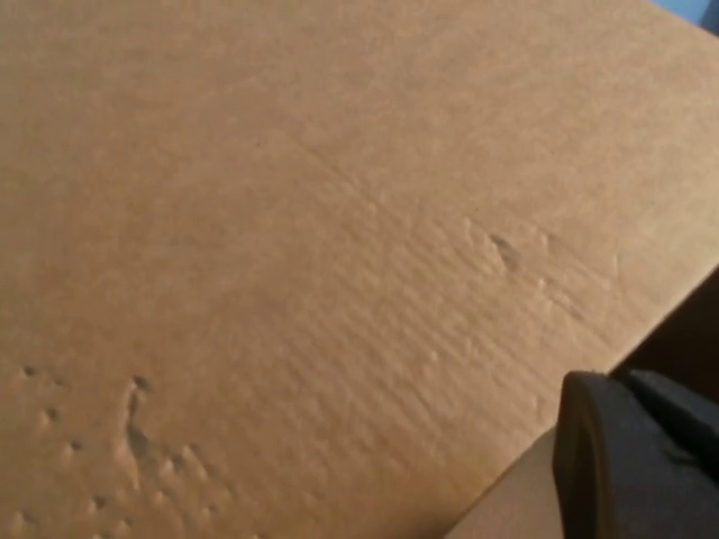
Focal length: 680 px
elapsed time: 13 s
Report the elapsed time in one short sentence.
The elapsed time is 13 s.
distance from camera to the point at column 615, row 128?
around 21.3 cm
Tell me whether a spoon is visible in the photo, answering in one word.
No
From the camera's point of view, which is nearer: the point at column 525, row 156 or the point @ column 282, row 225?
the point @ column 282, row 225
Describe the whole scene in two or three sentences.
A brown surface that looks like cardboard fills most of the view, with small dents and faint ridges across it. A dark object, probably part of the gripper, pokes in at the lower right, next to a dark shadowy area. A small patch of blue shows in the upper right corner.
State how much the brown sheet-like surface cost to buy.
The photo doesn't show what the brown surface cost, so I can't tell.
